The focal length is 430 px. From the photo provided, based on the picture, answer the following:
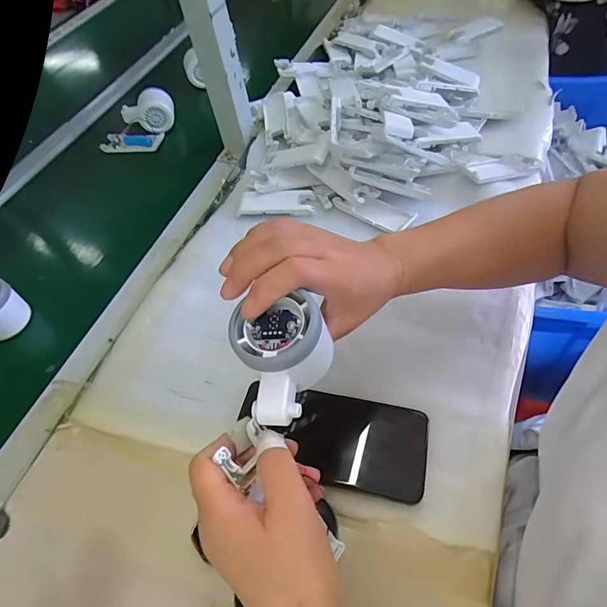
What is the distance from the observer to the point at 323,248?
0.951 feet

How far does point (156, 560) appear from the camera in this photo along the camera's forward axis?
339mm

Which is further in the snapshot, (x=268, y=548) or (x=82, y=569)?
(x=82, y=569)

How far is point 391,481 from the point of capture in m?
0.35

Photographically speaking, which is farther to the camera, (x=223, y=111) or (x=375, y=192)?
(x=223, y=111)

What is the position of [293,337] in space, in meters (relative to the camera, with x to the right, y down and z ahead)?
(-0.006, 0.021, 0.263)

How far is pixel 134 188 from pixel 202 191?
15.5cm

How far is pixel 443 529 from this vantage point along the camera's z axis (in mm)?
335

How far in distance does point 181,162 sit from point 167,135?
0.164ft

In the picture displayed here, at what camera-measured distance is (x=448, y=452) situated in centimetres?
36.8

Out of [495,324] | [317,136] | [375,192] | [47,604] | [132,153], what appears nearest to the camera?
[47,604]

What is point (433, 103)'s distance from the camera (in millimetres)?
598

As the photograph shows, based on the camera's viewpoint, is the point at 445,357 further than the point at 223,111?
No

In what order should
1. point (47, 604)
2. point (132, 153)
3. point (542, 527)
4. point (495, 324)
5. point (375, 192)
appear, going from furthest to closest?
point (132, 153), point (375, 192), point (495, 324), point (47, 604), point (542, 527)

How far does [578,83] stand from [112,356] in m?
0.86

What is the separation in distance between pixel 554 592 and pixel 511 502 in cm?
18.4

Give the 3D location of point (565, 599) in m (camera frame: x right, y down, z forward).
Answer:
(0.147, 0.166, 0.243)

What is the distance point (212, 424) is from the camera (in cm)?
40.6

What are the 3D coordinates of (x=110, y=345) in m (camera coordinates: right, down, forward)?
(-0.213, 0.047, 0.478)

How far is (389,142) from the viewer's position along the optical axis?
0.55 meters

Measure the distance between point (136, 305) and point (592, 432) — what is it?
454mm

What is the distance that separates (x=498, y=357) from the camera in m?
0.42

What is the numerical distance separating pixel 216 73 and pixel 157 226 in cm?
25.5
